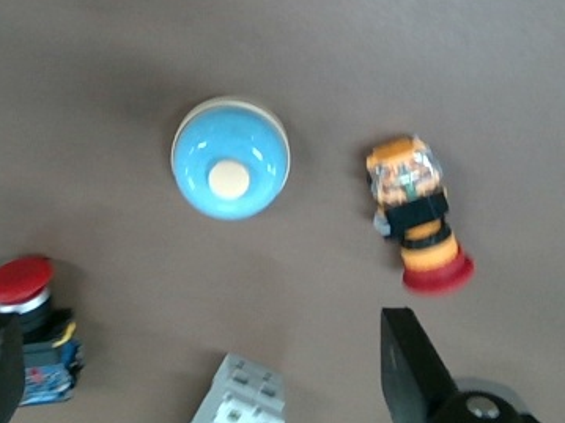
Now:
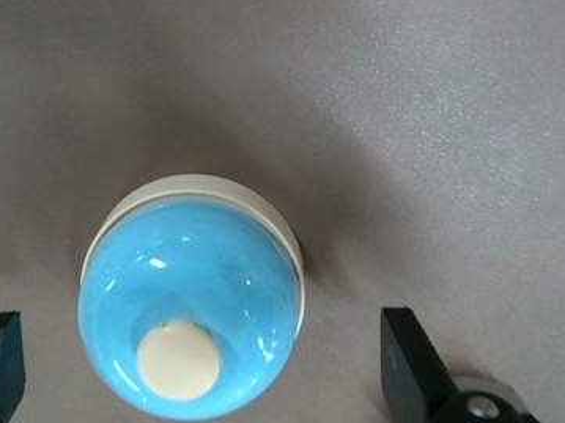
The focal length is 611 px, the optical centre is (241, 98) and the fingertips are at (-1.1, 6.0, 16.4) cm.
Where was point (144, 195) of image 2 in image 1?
[195, 111]
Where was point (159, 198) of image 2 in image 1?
[203, 110]
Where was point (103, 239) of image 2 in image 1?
[179, 139]
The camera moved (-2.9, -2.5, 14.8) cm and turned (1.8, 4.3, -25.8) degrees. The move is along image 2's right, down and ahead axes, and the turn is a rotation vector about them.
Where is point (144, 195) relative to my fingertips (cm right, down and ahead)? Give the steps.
Match in image 1: (195, 111)
Lens distortion: small
Corrected for the turn = (195, 111) rotated by (-1.8, -4.3, 25.8) degrees = (145, 98)
Shift in y = 98 - 195 = -97 px
Pixels from centre = 98 - 98 = 0 px
Depth = (focal length × move down - pixels from centre × move ahead) / shift = (611 × (-2.5) - 0 × 14.8) / (-97) = (-1527.5 - 0) / (-97) = -1527.5 / (-97) = 15.7 cm
Right of the camera = (x - centre x) × depth / focal length = (144 - 241) × 15.7 / 611 = -2.5 cm
Down from the camera = (y - centre y) × depth / focal length = (195 - 98) × 15.7 / 611 = 2.5 cm
Offset = (right, down, depth) - fingertips = (-2.5, 2.5, 15.7) - (-1.1, 6.0, 16.4) = (-1.4, -3.5, -0.7) cm
Between the fingers? no
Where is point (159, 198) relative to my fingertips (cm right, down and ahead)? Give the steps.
Match in image 1: (203, 110)
Lens distortion: small
Corrected for the turn = (203, 110) rotated by (-1.8, -4.3, 25.8) degrees = (152, 101)
Shift in y = 101 - 198 = -97 px
Pixels from centre = 101 - 98 = 3 px
Depth = (focal length × move down - pixels from centre × move ahead) / shift = (611 × (-2.5) - 3 × 14.8) / (-97) = (-1527.5 - 44.4) / (-97) = -1571.9 / (-97) = 16.2 cm
Right of the camera = (x - centre x) × depth / focal length = (159 - 241) × 16.2 / 611 = -2.2 cm
Down from the camera = (y - centre y) × depth / focal length = (198 - 98) × 16.2 / 611 = 2.7 cm
Offset = (right, down, depth) - fingertips = (-2.2, 2.7, 16.2) - (-1.1, 6.0, 16.4) = (-1.1, -3.3, -0.2) cm
Between the fingers? no
